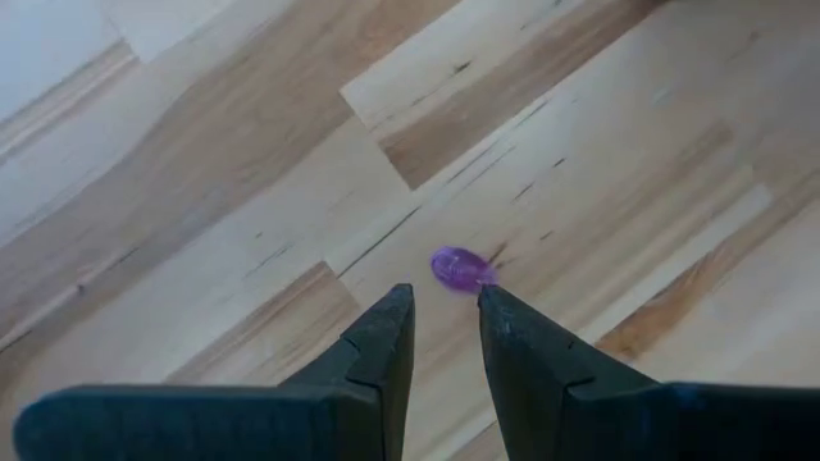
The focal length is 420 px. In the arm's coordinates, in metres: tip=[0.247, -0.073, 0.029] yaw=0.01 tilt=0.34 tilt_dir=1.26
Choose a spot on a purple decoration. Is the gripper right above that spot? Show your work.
Purple decoration: pixel (463, 270)
Spot straight below the gripper: (428, 284)
Offset right in the picture ≈ 0.013 m
Offset up in the picture ≈ 0.004 m
Picture right, in the arm's axes = (cos(yaw), sin(yaw)) = (cos(0.01), sin(0.01)) = (1.000, 0.010)
Picture up, in the arm's axes = (-sin(yaw), cos(yaw)) = (-0.010, 1.000)
Move = offset right * picture right + offset up * picture up = 0.013 * (1.000, 0.010) + 0.004 * (-0.010, 1.000) = (0.013, 0.004) m
New position = tip + move = (0.247, -0.073) + (0.013, 0.004) = (0.260, -0.069) m
Length of the move = sqrt(0.013^2 + 0.004^2) = 0.014 m
Lined up (within 0.02 m)? 0.014 < 0.02, so yes
